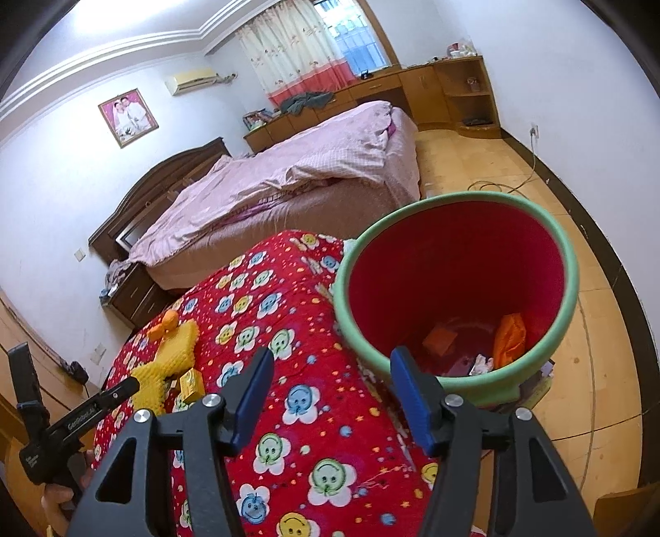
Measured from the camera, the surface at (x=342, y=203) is 0.8 m away.
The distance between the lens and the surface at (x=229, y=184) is 1.7 m.
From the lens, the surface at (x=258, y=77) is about 2.6 m away.
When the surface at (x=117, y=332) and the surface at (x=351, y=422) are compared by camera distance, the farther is the surface at (x=117, y=332).
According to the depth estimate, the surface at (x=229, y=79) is 2.7 m from the camera.
